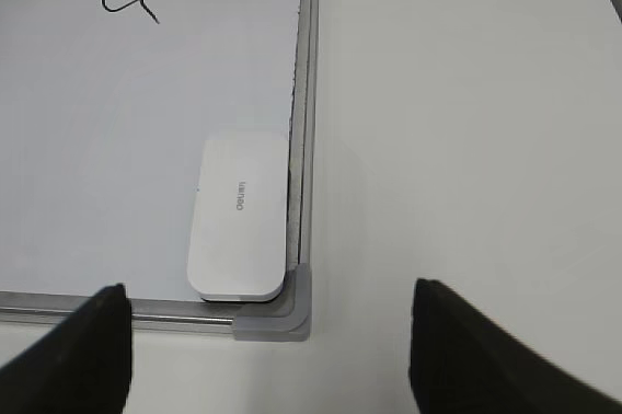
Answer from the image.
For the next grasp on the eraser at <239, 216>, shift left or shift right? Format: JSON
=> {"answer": "left"}
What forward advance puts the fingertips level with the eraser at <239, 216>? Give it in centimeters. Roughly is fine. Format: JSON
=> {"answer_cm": 23}
